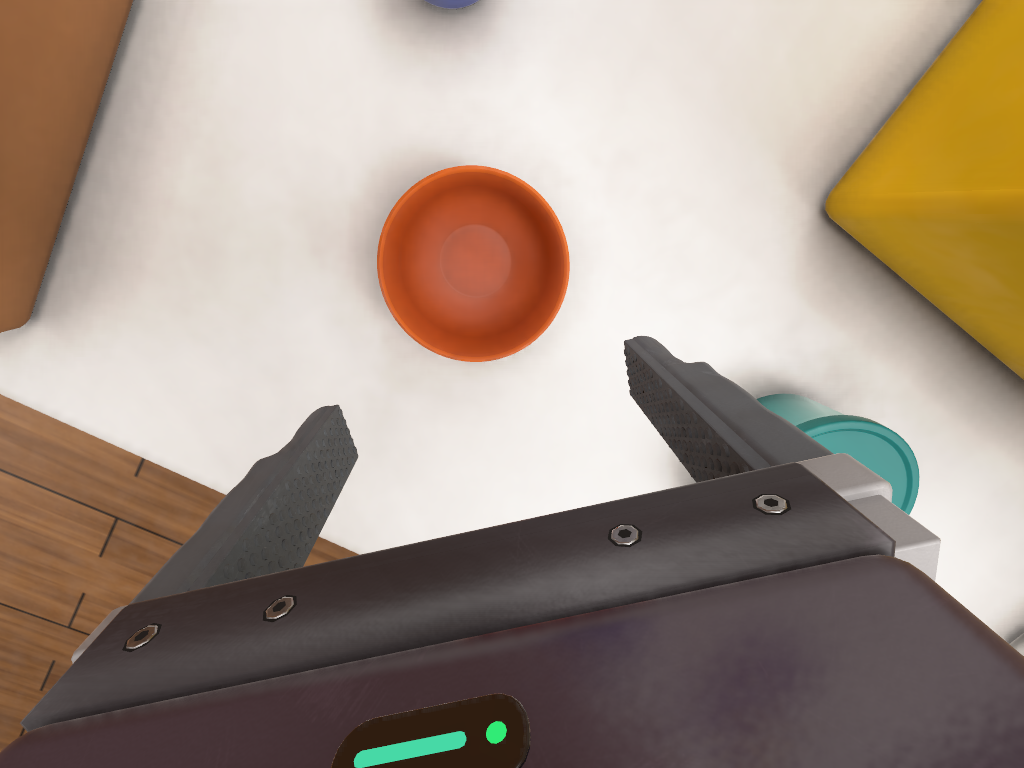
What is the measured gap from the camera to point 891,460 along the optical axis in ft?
0.94

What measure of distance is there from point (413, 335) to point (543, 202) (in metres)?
0.10

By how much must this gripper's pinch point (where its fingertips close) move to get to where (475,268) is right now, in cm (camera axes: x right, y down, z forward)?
(-1.2, -7.7, 10.3)

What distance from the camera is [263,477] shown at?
0.13m

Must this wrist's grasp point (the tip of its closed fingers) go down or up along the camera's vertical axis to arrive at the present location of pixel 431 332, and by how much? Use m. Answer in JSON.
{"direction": "up", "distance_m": 0.036}

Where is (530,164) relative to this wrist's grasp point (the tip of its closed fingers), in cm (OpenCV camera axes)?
(2.1, -13.4, 9.1)

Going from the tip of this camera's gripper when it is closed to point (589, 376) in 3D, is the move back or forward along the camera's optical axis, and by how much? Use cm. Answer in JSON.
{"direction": "forward", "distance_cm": 13.9}

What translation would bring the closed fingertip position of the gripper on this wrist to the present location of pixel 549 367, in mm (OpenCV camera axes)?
(35, -17, 136)

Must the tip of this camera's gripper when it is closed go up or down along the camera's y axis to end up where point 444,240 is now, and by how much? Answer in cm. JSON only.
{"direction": "up", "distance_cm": 9.2}

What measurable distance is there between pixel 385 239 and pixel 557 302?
0.09 m

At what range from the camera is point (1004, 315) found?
0.26m

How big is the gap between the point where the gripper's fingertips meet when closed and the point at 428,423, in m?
0.15

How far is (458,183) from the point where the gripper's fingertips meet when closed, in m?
0.13

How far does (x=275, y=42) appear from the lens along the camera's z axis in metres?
0.25

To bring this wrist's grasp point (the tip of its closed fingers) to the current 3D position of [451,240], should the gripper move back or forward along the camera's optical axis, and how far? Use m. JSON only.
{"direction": "forward", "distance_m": 0.097}

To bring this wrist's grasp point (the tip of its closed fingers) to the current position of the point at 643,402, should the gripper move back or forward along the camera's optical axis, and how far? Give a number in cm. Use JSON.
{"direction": "back", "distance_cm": 1.9}

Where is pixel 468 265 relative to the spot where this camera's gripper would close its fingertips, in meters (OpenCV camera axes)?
(-0.017, -0.078, 0.102)

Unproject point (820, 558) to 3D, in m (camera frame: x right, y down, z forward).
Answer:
(0.037, 0.021, 0.056)

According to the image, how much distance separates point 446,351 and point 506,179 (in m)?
0.09

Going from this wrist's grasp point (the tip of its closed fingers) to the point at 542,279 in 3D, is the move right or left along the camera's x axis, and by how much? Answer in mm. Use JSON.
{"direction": "right", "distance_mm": 28}
